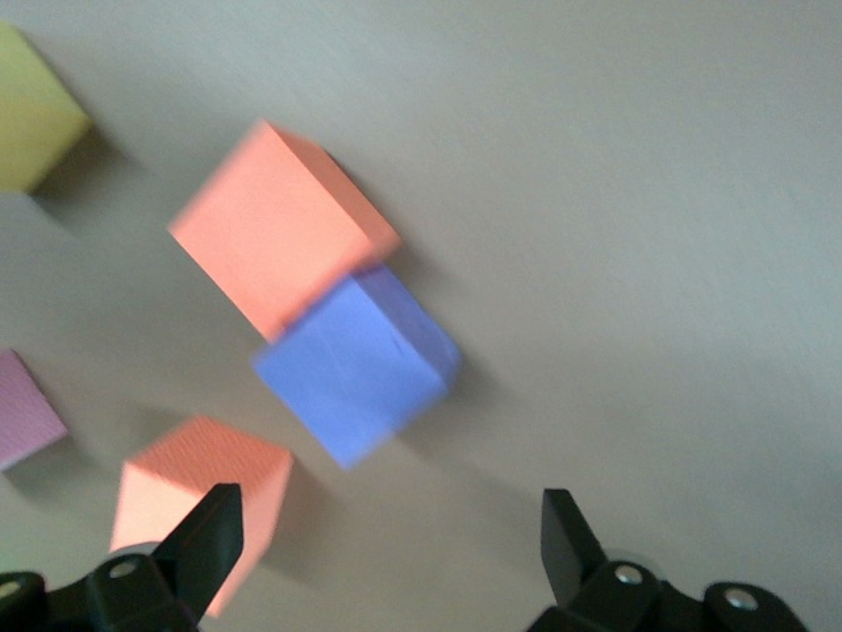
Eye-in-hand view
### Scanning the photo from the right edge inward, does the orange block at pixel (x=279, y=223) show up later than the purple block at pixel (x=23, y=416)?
no

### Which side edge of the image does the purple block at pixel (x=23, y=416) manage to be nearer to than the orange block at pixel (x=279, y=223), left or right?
left

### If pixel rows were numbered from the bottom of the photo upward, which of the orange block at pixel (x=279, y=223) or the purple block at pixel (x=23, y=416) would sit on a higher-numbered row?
the orange block

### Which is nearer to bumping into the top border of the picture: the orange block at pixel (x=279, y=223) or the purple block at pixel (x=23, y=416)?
the orange block

